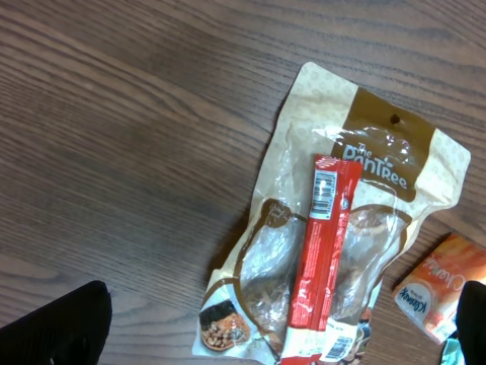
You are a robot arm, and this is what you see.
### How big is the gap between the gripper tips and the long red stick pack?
140 millimetres

